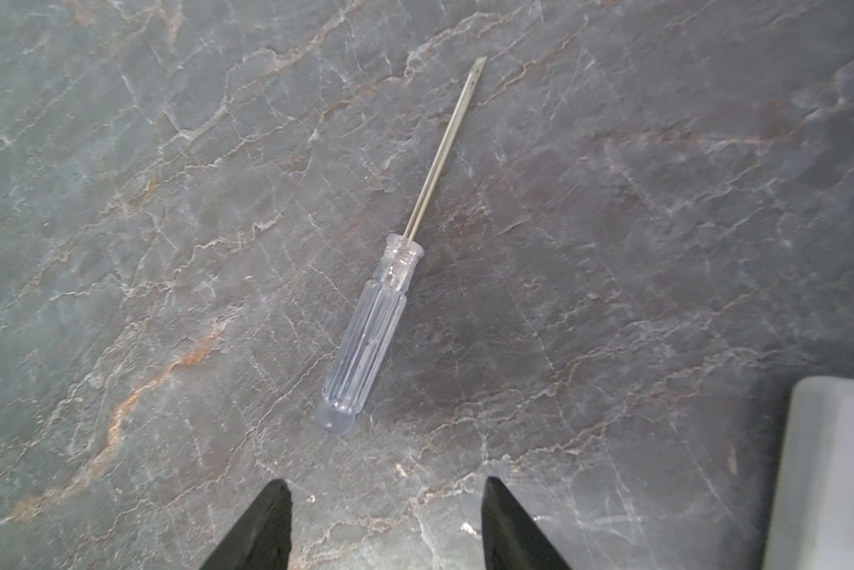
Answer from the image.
Homework: given the wrist camera view, must the robot's hand move up or down to point directly at the screwdriver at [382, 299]?
=> up
what's the forward distance to the screwdriver from the fingertips along the gripper's pointing direction
Measure in centimeters.
=> 5.8
